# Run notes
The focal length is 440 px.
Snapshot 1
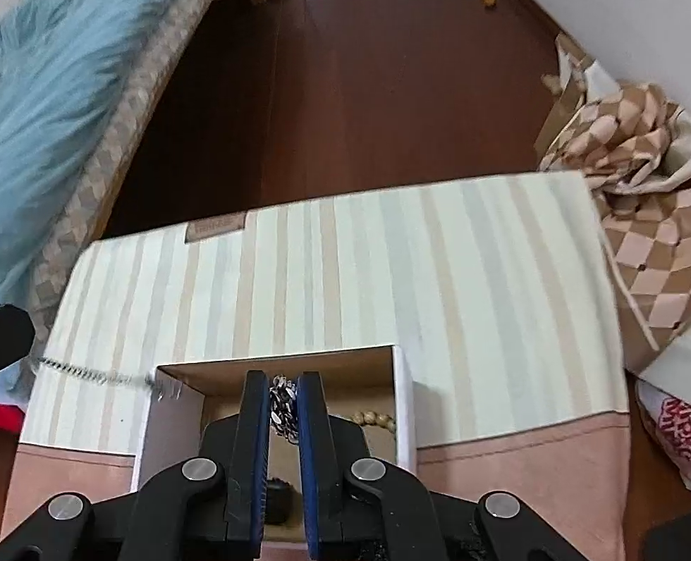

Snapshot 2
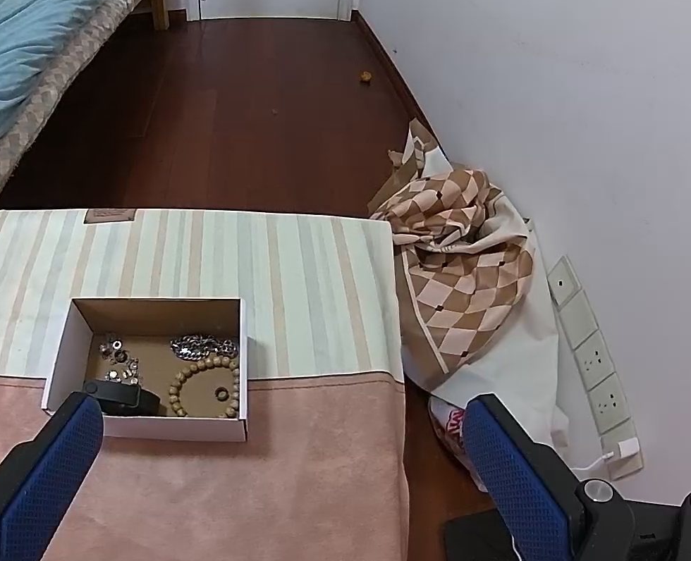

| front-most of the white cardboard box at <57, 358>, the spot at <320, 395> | the white cardboard box at <57, 358> |
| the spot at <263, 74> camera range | 168.9 cm |
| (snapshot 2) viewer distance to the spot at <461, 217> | 88.5 cm |
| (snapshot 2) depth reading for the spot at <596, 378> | 70.5 cm |
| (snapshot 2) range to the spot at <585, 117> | 70.1 cm |
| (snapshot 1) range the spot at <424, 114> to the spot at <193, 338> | 97.2 cm |
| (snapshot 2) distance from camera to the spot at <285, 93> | 161.2 cm |
